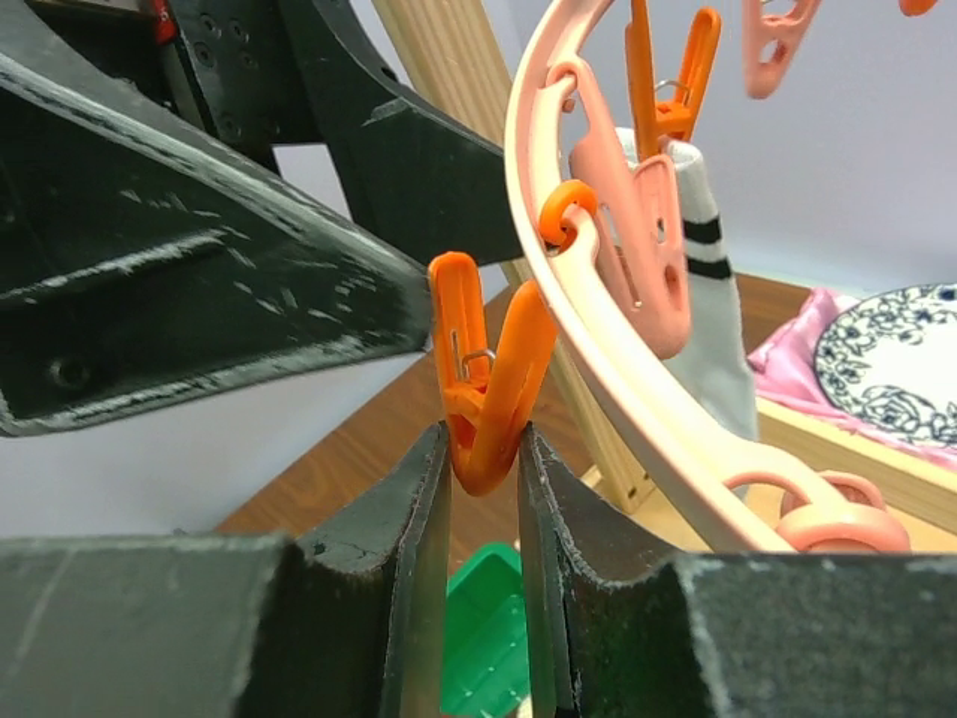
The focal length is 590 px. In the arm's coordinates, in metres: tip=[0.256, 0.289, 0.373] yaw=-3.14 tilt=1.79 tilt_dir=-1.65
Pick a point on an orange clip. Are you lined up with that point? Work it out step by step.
Orange clip: at (489, 389)
Where the gripper would land if lowered vertically: (484, 438)
Offset right in the picture ≈ 0.009 m
Offset up in the picture ≈ -0.008 m (as if seen from straight overhead; perspective puts the point's pixel above the landing spot)
Picture right, in the arm's axes = (cos(yaw), sin(yaw)) = (cos(-3.14), sin(-3.14)) = (-1.000, -0.002)
Picture up, in the arm's axes = (-sin(yaw), cos(yaw)) = (0.002, -1.000)
Move = offset right · picture right + offset up · picture up = 0.009 · (-1.000, -0.002) + (-0.008) · (0.002, -1.000) = (-0.009, 0.008) m
Target = tip + move = (0.256, 0.289) + (-0.009, 0.008) = (0.247, 0.297) m
Distance to move = √((-0.009)² + 0.008²) = 0.012 m
Lined up (within 0.02 m)? 0.012 < 0.02, so yes
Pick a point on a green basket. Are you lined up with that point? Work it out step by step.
Green basket: at (486, 639)
Where the gripper would land if lowered vertically: (484, 438)
Offset right in the picture ≈ -0.132 m
Offset up in the picture ≈ 0.146 m (as if seen from straight overhead; perspective puts the point's pixel below the landing spot)
Picture right, in the arm's axes = (cos(yaw), sin(yaw)) = (cos(-3.14), sin(-3.14)) = (-1.000, -0.002)
Picture up, in the arm's axes = (-sin(yaw), cos(yaw)) = (0.002, -1.000)
Move = offset right · picture right + offset up · picture up = -0.132 · (-1.000, -0.002) + 0.146 · (0.002, -1.000) = (0.132, -0.146) m
Target = tip + move = (0.256, 0.289) + (0.132, -0.146) = (0.388, 0.143) m
Distance to move = √(0.132² + (-0.146)²) = 0.197 m
Lined up (within 0.02 m)? 0.197 ≥ 0.02, so no
